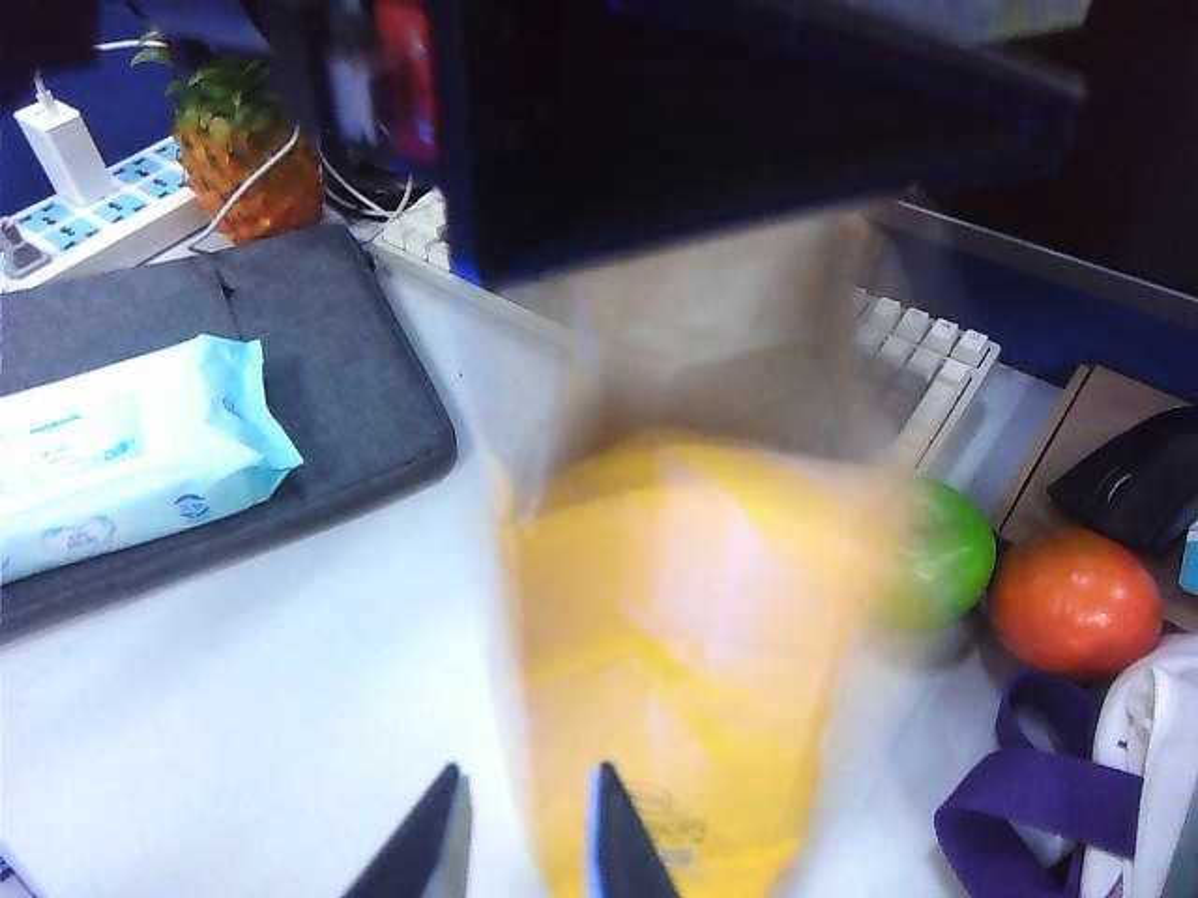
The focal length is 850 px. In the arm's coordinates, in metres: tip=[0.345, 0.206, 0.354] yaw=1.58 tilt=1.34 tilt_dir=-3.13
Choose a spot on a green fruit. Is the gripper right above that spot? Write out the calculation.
Green fruit: at (944, 550)
Going straight down, the gripper lands: below the picture
Gap right in the picture ≈ 0.172 m
Gap up in the picture ≈ 0.229 m
Picture right, in the arm's axes = (cos(yaw), sin(yaw)) = (cos(1.58), sin(1.58)) = (-0.009, 1.000)
Picture up, in the arm's axes = (-sin(yaw), cos(yaw)) = (-1.000, -0.009)
Move = gap right × picture right + gap up × picture up = 0.172 × (-0.009, 1.000) + 0.229 × (-1.000, -0.009) = (-0.231, 0.170) m
New position = tip + move = (0.345, 0.206) + (-0.231, 0.170) = (0.114, 0.376) m
Length of the move = √((-0.231)² + 0.170²) = 0.287 m
Lined up (within 0.02 m)? 0.287 ≥ 0.02, so no
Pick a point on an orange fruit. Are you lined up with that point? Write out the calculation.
Orange fruit: at (1077, 597)
Going straight down, the gripper lands: below the picture
Gap right in the picture ≈ 0.224 m
Gap up in the picture ≈ 0.199 m
Picture right, in the arm's axes = (cos(yaw), sin(yaw)) = (cos(1.58), sin(1.58)) = (-0.009, 1.000)
Picture up, in the arm's axes = (-sin(yaw), cos(yaw)) = (-1.000, -0.009)
Move = gap right × picture right + gap up × picture up = 0.224 × (-0.009, 1.000) + 0.199 × (-1.000, -0.009) = (-0.201, 0.222) m
New position = tip + move = (0.345, 0.206) + (-0.201, 0.222) = (0.144, 0.428) m
Length of the move = √((-0.201)² + 0.222²) = 0.299 m
Lined up (within 0.02 m)? 0.299 ≥ 0.02, so no
